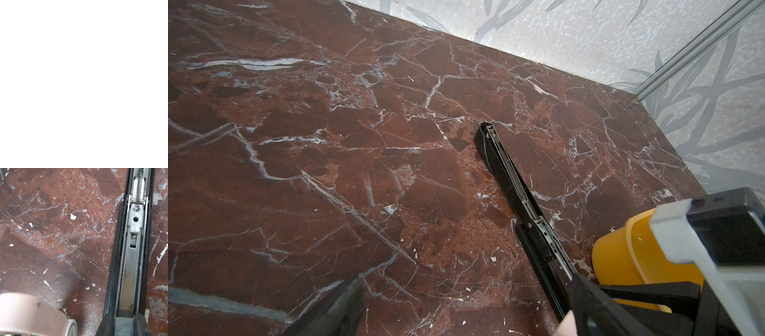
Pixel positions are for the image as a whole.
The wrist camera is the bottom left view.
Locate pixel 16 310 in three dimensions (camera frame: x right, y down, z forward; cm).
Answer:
(-3.0, 2.5, 8.3)

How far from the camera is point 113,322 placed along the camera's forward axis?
0.09 m

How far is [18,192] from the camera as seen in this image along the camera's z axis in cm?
17.0

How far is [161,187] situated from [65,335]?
0.14 meters

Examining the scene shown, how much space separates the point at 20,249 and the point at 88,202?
78mm

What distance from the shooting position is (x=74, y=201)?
6.00 inches

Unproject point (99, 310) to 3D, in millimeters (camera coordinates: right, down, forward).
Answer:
(16, 49, 139)

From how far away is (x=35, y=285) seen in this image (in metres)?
0.16

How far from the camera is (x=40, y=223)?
0.16 meters

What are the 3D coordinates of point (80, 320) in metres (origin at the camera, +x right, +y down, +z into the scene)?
(-0.001, 0.057, 0.143)

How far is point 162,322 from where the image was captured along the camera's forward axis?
0.12 metres

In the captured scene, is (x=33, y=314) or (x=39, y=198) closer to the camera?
(x=33, y=314)

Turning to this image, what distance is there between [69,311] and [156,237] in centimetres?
10.1

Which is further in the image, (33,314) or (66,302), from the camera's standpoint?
(66,302)

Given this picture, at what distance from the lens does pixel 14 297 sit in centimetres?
8.5

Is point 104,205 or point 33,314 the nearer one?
point 33,314

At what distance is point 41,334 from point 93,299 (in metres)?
0.06

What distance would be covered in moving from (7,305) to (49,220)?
91mm

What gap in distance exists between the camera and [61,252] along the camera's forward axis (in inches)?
6.01

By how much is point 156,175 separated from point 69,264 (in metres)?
0.12

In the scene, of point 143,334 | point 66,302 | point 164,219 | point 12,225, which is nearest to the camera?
point 143,334

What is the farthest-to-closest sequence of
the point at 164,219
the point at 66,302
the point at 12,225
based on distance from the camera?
the point at 12,225, the point at 66,302, the point at 164,219

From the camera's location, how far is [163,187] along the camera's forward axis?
0.13 meters
